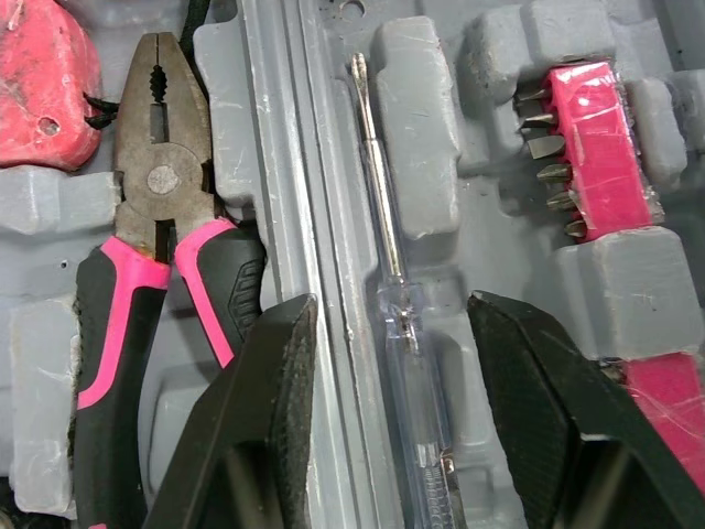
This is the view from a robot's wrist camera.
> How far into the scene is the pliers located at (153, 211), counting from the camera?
112 mm.
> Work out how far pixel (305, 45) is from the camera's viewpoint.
117 mm.
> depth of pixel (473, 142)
121 mm.
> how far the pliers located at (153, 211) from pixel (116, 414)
51 mm.
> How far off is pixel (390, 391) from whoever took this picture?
107 mm.
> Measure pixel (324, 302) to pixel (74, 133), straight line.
84 mm.
